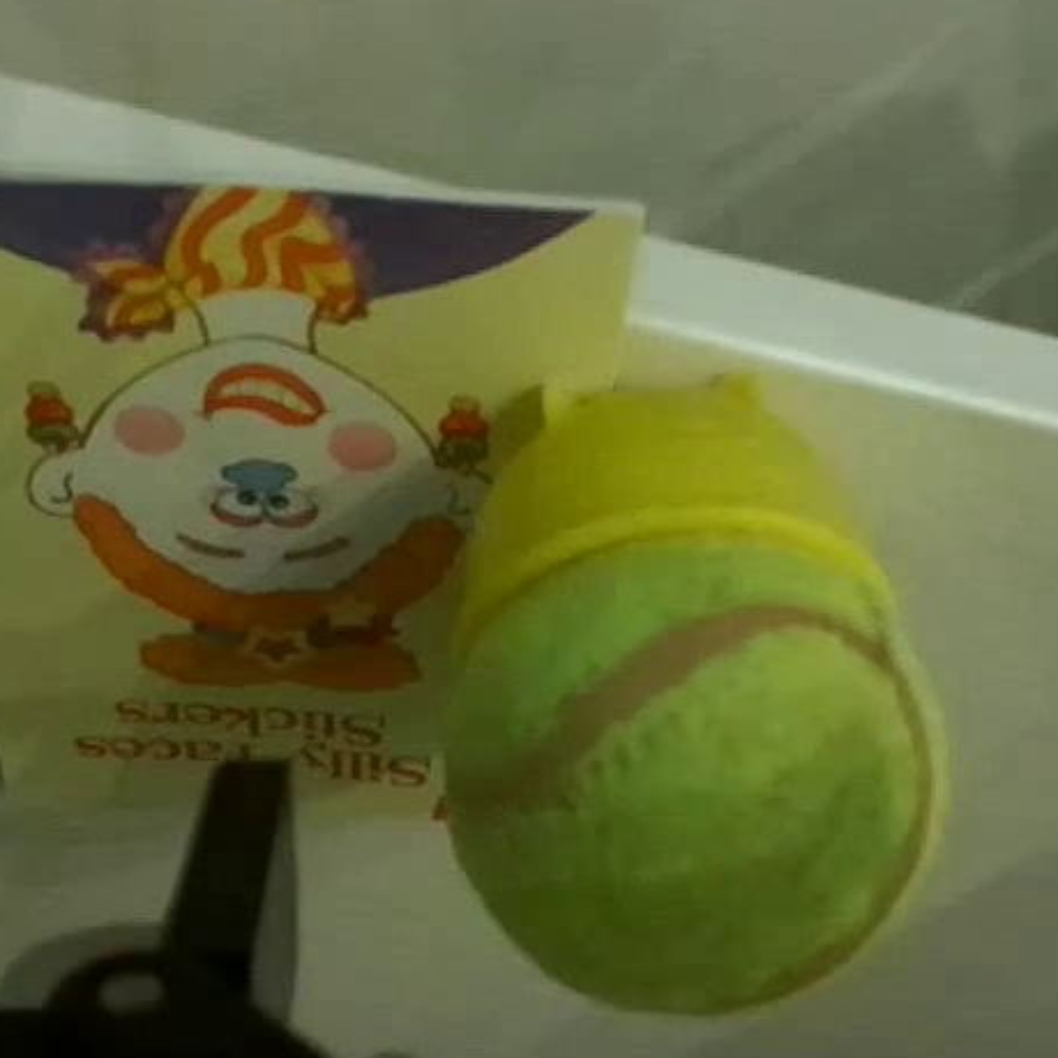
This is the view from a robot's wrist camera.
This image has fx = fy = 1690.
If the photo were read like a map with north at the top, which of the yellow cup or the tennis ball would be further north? The yellow cup
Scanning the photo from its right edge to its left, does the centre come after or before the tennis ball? After
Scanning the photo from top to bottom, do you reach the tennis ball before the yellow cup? No
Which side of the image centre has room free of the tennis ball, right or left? Left
